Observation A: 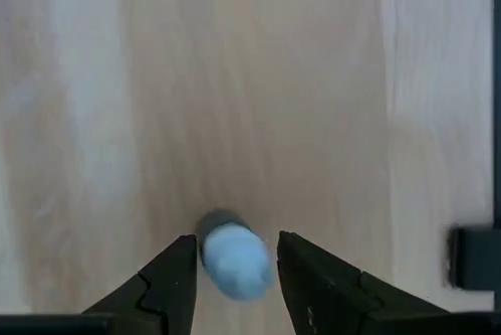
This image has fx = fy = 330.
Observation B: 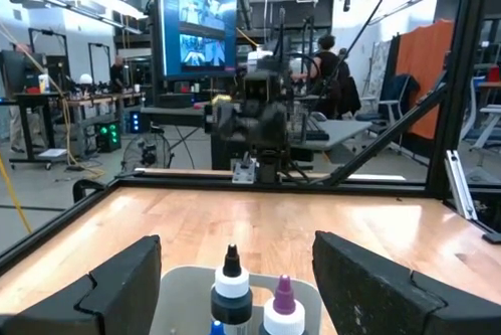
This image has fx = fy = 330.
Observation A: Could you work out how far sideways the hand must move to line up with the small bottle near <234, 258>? left: 0.1 centimetres
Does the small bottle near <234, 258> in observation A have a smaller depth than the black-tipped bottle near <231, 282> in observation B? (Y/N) Y
